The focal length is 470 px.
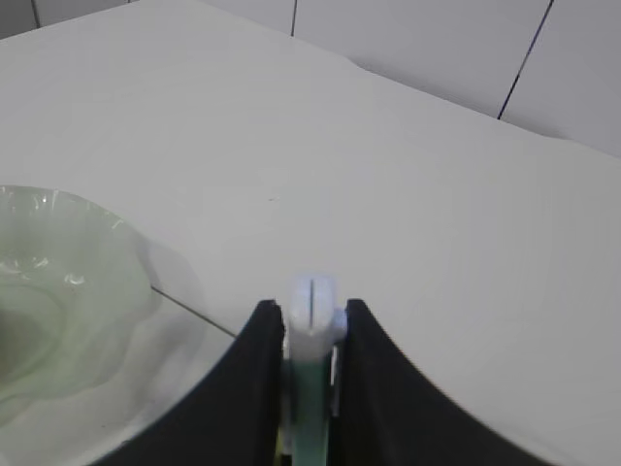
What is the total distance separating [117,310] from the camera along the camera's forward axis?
0.363m

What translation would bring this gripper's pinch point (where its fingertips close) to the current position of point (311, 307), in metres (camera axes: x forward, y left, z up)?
(-0.016, -0.001, 0.005)

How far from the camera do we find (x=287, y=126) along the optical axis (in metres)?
0.665

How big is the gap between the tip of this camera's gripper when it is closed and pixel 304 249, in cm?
36.6

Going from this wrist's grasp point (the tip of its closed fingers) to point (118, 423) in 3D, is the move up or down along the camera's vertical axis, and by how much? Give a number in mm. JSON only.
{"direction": "down", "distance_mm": 118}

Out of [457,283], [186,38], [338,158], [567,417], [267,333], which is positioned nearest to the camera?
[267,333]

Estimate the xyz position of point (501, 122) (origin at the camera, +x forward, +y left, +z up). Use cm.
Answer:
(77.3, -30.4, 14.8)

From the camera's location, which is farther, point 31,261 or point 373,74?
point 373,74

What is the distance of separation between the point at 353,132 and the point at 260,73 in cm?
20.6

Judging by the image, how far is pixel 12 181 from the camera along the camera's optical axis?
49.8 cm

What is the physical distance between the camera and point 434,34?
0.790 metres

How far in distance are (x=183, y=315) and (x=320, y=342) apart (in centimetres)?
32.7

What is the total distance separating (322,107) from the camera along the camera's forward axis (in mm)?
724

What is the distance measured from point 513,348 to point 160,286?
32.1 centimetres

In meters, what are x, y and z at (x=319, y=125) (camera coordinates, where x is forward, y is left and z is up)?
(0.680, -0.010, 0.127)

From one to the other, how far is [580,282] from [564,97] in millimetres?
359

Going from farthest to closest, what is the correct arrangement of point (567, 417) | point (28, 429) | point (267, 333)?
1. point (567, 417)
2. point (28, 429)
3. point (267, 333)

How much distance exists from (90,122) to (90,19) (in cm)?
33.6

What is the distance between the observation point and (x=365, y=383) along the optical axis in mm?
81

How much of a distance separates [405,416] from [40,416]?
1.117ft

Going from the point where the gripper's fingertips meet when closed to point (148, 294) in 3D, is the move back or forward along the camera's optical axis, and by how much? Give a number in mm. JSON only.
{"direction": "forward", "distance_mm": 236}

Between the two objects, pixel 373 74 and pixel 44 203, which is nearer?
pixel 44 203

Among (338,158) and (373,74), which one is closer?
(338,158)

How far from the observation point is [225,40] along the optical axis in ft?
2.795

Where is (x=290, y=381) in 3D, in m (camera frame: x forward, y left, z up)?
(0.109, 0.005, -0.038)

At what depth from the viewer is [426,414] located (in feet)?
0.233

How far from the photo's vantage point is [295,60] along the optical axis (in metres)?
0.834
